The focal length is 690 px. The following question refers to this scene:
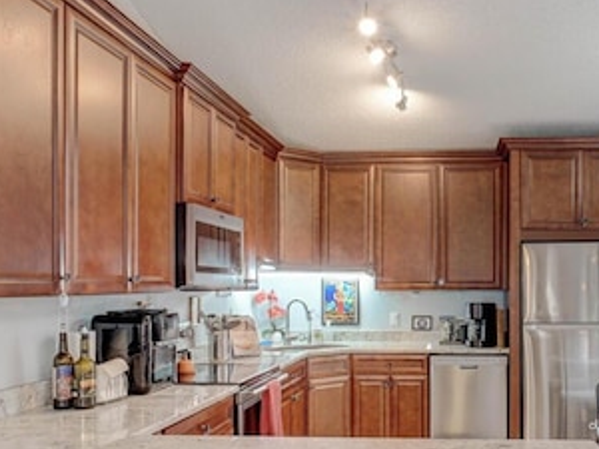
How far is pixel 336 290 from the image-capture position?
5.58 metres

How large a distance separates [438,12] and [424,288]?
2.25 m

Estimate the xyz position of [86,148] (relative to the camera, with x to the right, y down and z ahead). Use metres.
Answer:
(-0.74, -0.26, 2.51)

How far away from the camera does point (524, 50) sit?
4010mm

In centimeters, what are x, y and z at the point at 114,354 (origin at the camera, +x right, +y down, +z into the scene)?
(-78, 56, 295)

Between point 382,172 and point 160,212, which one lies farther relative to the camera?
point 382,172

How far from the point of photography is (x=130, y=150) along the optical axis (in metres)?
2.87

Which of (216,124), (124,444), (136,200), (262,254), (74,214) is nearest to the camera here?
(124,444)

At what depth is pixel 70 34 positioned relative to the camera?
2.45 meters

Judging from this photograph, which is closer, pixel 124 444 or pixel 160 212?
pixel 124 444

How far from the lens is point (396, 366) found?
496 cm

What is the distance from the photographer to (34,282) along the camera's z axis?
2155 mm

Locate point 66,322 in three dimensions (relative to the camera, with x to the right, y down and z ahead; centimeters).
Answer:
(-96, 41, 289)

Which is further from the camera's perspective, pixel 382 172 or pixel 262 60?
pixel 382 172

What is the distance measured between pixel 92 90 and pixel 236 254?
1703mm

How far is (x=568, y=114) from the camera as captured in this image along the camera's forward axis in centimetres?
471

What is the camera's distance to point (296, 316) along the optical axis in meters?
5.61

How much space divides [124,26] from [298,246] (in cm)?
274

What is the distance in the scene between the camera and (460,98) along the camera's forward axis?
461 centimetres

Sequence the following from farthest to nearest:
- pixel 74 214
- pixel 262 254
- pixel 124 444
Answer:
pixel 262 254, pixel 74 214, pixel 124 444

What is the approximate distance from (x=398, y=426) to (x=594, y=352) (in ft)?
4.85

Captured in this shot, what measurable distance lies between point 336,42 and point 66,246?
2.26m

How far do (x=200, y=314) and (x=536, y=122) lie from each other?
8.75ft
